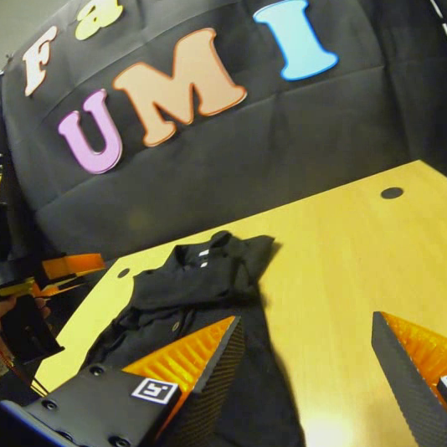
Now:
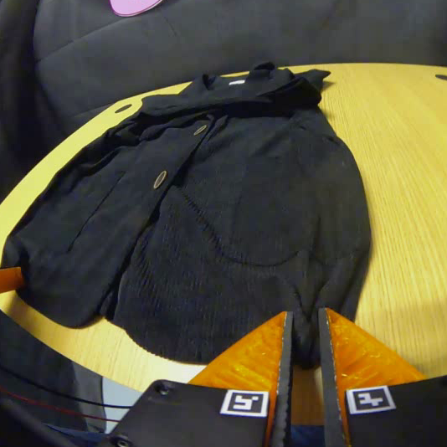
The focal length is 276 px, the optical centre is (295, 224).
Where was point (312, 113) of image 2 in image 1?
[250, 306]
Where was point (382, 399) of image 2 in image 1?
on the gripper
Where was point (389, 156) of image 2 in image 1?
[303, 355]
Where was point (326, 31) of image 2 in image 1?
[272, 168]
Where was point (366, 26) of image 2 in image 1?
[307, 151]
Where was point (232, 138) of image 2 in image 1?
hidden
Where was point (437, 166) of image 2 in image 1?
[343, 359]
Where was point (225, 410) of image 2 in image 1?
on the gripper
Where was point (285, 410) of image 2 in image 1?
on the gripper
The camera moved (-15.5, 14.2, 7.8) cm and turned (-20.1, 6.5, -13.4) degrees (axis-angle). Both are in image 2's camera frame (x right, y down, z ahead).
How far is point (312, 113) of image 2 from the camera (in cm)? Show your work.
In image 1: (250, 306)
Lens distortion: too large to triangulate
Estimated depth: about 34.4 cm
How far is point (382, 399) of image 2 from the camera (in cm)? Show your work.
In image 1: it moves with the camera, so can't triangulate
Estimated depth: about 6.2 cm
